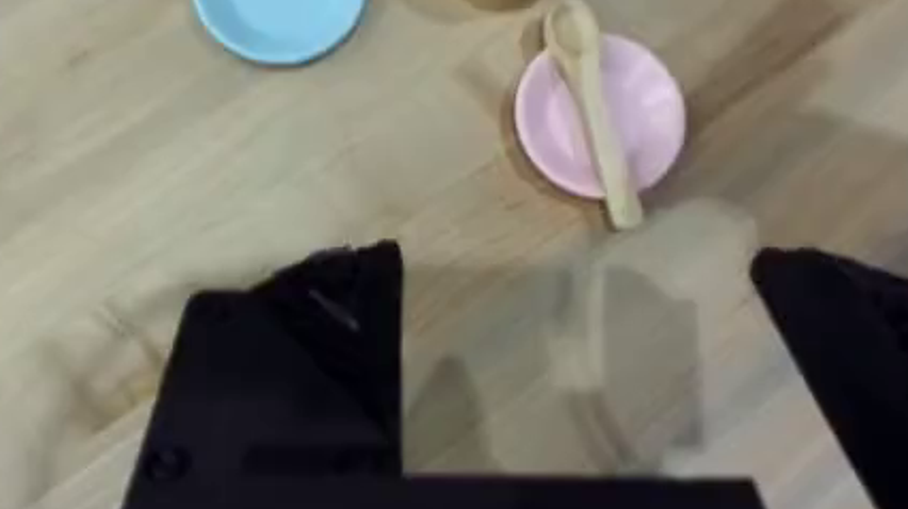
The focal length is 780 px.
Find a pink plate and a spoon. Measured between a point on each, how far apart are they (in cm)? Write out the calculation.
Pink plate: at (649, 118), depth ≈ 36.0 cm
Spoon: at (595, 109), depth ≈ 35.1 cm
Offset across the image ≈ 2.7 cm
Depth offset = 36.0 − 35.1 = 0.9 cm
Total distance = √(offset across the image² + depth offset²) = √(2.7² + 0.9²) = 2.8 cm
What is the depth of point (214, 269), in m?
0.338
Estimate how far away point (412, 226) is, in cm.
34.8
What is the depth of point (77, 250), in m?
0.335
